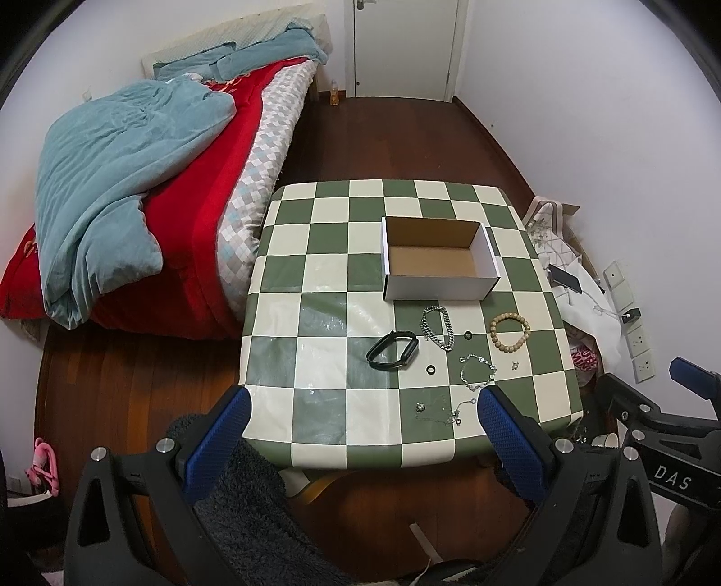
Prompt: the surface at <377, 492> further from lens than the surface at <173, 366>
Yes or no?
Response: No

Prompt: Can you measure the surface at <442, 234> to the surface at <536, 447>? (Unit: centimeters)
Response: 45.6 centimeters

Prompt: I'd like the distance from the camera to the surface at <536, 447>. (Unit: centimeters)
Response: 6.4 centimeters

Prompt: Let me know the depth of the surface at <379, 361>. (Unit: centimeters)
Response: 40.2 centimeters

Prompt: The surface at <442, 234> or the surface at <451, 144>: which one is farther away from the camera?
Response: The surface at <451, 144>

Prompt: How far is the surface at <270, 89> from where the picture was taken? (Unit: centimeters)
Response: 91.4 centimeters

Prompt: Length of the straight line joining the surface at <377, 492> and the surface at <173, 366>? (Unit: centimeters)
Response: 81.4 centimeters

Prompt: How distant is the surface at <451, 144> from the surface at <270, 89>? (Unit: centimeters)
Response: 115.3 centimeters

